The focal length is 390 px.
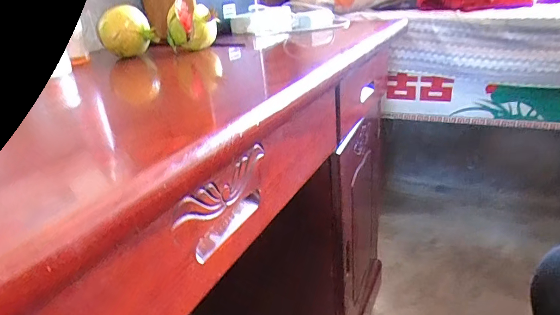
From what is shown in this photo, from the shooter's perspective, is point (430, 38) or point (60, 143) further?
point (430, 38)

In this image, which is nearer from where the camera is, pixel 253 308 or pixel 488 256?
pixel 253 308

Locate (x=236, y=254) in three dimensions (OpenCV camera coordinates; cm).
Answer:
(-4.0, 9.0, 36.5)

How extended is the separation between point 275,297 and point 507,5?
0.864 meters

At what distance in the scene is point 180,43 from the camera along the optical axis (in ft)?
1.954

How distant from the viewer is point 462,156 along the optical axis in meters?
1.239

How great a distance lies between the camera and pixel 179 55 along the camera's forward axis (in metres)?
0.612

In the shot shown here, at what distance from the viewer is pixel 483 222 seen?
131.6cm

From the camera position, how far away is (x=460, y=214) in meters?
1.383

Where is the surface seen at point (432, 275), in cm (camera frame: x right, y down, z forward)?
(43.4, 33.5, 112.0)

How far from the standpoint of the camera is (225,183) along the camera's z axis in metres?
0.335

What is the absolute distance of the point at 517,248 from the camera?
1.175 meters

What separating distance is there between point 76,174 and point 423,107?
847 millimetres

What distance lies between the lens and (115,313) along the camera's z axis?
0.802ft

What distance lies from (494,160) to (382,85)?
1.565 feet

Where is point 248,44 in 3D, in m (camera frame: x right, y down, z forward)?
(-0.062, -0.223, 0.769)

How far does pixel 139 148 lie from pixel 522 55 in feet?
2.952

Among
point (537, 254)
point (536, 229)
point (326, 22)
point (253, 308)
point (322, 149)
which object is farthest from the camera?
point (536, 229)

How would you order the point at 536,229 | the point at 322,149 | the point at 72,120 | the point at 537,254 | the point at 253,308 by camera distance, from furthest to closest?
the point at 536,229
the point at 537,254
the point at 253,308
the point at 72,120
the point at 322,149

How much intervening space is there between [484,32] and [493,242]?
669mm

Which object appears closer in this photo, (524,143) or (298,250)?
(298,250)

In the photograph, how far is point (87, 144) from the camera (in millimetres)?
650

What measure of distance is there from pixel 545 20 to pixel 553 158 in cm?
54.2
